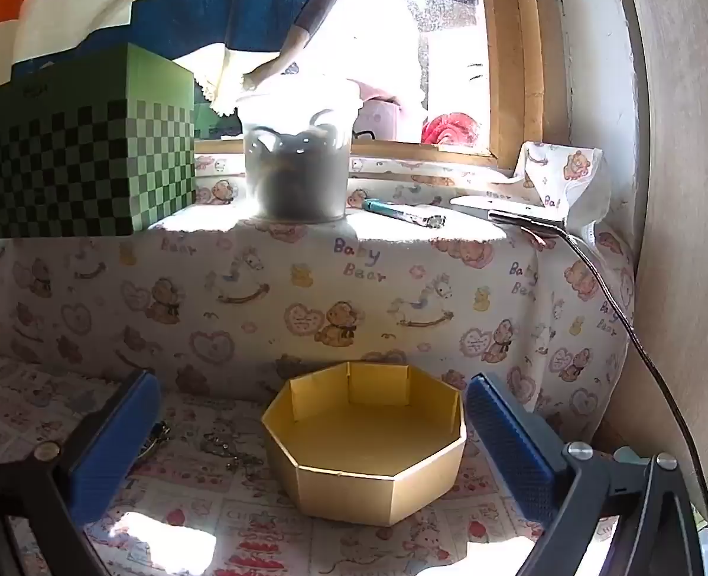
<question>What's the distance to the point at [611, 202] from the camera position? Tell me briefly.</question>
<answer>The point at [611, 202] lies at roughly 27.5 cm from the camera.</answer>
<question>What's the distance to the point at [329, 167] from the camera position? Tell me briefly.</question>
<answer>The point at [329, 167] lies at roughly 24.2 cm from the camera.</answer>
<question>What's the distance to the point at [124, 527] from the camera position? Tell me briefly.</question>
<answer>The point at [124, 527] lies at roughly 13.8 cm from the camera.</answer>
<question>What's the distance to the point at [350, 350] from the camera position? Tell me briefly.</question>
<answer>The point at [350, 350] lies at roughly 26.7 cm from the camera.</answer>
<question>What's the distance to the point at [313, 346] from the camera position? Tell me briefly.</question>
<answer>The point at [313, 346] lies at roughly 26.3 cm from the camera.</answer>
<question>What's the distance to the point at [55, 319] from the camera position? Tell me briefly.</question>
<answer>The point at [55, 319] lies at roughly 24.0 cm from the camera.</answer>
